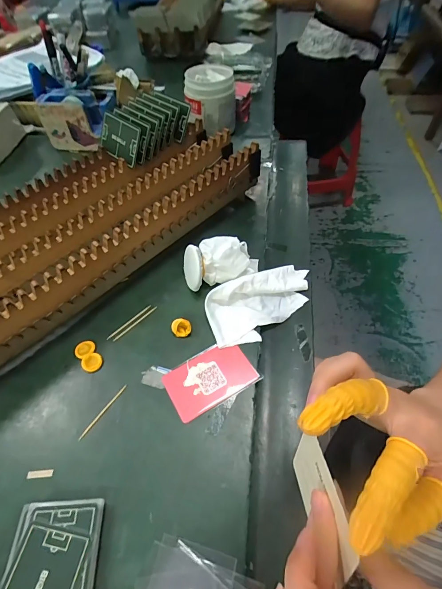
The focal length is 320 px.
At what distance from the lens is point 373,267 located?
1354 mm

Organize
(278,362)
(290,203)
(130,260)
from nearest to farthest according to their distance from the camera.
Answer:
(278,362) < (130,260) < (290,203)

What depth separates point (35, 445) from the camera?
0.294m

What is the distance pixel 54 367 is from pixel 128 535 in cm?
17.6

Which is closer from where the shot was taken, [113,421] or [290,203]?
[113,421]

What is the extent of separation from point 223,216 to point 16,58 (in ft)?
2.271

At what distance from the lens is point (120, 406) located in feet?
1.031

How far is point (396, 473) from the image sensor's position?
169mm

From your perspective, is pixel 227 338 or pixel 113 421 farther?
pixel 227 338

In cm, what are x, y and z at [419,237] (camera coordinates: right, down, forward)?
(90.5, -26.0, 146.0)

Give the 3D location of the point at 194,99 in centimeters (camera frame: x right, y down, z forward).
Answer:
(-4.8, -35.1, 57.6)

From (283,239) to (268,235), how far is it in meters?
0.023

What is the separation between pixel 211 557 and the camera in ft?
0.783

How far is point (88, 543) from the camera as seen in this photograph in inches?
9.50

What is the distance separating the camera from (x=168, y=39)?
2.695 feet

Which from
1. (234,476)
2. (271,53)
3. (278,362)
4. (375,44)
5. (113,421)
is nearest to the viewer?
(234,476)

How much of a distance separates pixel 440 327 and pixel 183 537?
125.9cm

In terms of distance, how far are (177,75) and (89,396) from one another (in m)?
0.843

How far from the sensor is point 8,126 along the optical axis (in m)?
0.582

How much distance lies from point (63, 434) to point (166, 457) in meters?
0.101

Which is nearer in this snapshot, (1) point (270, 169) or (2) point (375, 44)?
(1) point (270, 169)

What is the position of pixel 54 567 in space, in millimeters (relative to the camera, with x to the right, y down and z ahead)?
(-121, 199, 232)

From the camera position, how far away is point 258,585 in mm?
231
